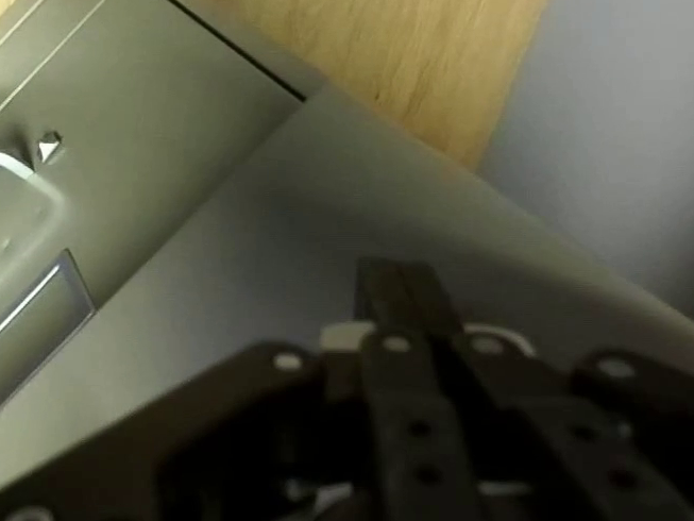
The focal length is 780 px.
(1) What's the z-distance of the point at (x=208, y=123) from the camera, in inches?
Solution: Around 14 in
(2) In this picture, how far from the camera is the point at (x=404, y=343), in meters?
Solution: Around 0.13 m
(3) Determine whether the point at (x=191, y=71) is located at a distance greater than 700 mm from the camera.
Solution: No
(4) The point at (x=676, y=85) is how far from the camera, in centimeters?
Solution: Around 86 cm
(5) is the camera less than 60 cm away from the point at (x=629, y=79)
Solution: No
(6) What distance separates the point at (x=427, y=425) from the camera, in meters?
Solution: Around 0.10 m
